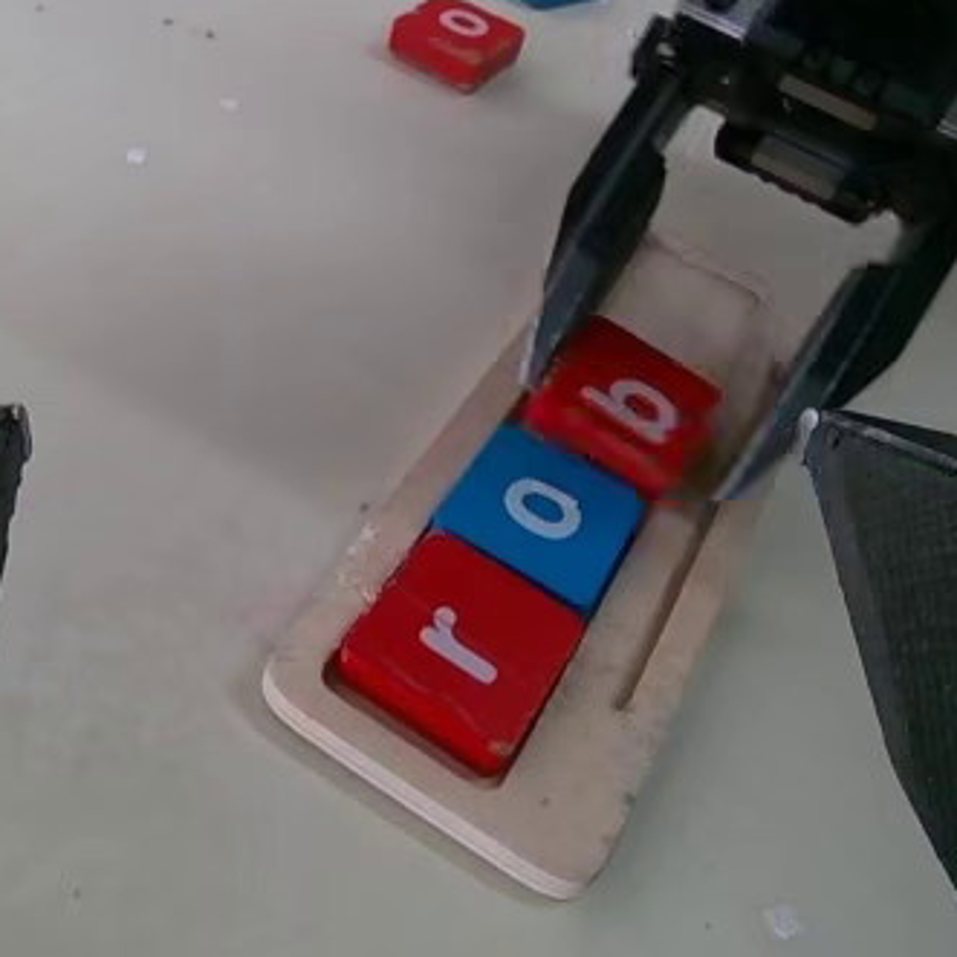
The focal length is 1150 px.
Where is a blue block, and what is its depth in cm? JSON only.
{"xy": [533, 507], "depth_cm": 20.5}
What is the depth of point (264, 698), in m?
0.179
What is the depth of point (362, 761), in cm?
17.2
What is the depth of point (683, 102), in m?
0.228
